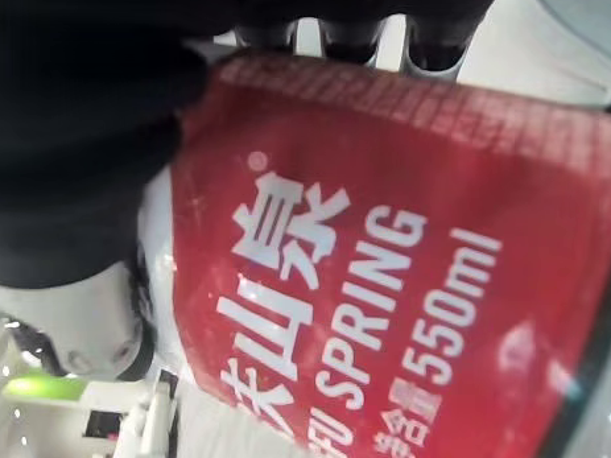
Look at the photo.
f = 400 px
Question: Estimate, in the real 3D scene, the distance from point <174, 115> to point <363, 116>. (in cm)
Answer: The estimated distance from point <363, 116> to point <174, 115> is 3.1 cm.

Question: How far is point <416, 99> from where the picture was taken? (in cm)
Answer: From the viewpoint of this photo, point <416, 99> is 7.2 cm away.

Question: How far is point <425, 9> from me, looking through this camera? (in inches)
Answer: From where the picture was taken, point <425, 9> is about 3.1 in away.

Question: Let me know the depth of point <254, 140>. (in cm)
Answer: Measured from the camera, point <254, 140> is 6.8 cm away.

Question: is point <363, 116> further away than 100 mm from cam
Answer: nope

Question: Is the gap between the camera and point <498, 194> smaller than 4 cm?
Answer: nope

